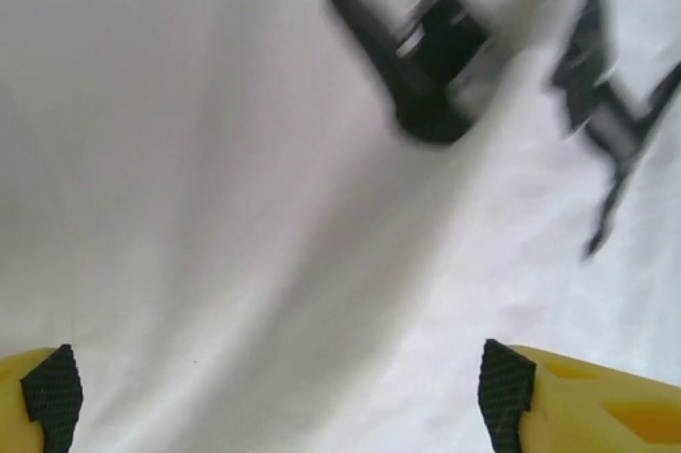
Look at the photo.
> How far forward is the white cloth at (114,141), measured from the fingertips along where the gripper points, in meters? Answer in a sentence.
Along where the gripper points, the separation between its tips and the white cloth at (114,141) is 0.059 m.
